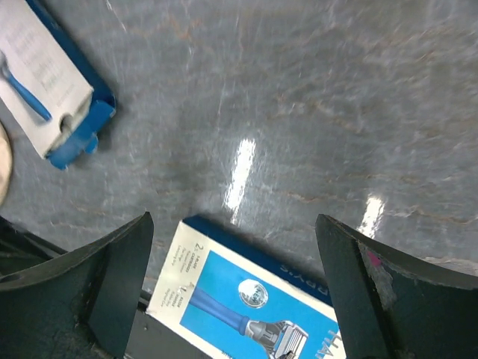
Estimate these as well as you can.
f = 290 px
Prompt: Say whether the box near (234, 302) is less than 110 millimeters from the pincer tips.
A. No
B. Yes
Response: A

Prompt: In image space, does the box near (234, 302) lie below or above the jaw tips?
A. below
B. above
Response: A

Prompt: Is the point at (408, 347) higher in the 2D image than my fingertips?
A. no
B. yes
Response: A

